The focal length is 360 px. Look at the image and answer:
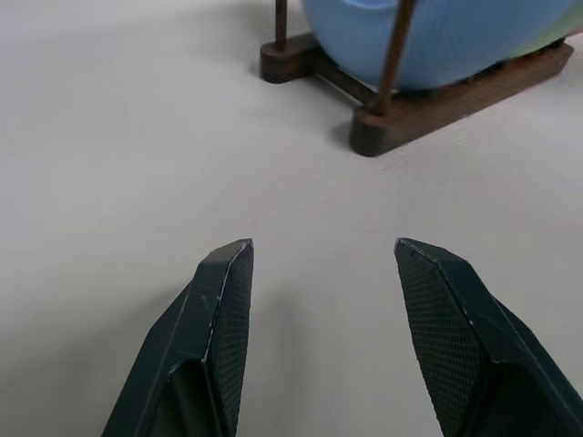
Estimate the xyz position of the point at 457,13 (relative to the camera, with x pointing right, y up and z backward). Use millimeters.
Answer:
(75, 94, -159)

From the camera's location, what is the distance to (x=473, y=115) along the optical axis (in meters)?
0.239

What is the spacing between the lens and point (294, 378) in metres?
0.103

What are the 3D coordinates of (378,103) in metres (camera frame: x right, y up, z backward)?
(0.047, 0.064, -0.195)

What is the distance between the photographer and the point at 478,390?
62 mm

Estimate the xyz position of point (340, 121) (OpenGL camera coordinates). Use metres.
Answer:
(0.030, 0.062, -0.225)

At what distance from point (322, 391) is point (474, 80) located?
222 millimetres

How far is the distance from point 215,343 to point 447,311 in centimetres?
4.5

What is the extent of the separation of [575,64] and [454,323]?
34.1 cm

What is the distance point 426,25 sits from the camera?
16.7 cm

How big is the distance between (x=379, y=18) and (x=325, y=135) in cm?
6.7

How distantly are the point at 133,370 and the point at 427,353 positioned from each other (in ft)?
0.201

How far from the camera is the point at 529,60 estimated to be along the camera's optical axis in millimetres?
257

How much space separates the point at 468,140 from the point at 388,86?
0.070m

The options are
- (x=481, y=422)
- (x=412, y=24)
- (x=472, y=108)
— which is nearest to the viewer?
(x=481, y=422)

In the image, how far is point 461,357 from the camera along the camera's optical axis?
6.6 cm

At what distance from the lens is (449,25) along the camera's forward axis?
0.538 feet

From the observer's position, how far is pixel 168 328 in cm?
6.5

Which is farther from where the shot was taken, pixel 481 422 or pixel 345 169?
pixel 345 169

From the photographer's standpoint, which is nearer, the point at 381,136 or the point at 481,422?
the point at 481,422

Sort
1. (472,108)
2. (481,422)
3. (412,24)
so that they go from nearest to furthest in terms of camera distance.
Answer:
(481,422), (412,24), (472,108)

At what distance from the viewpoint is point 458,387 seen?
0.220 ft
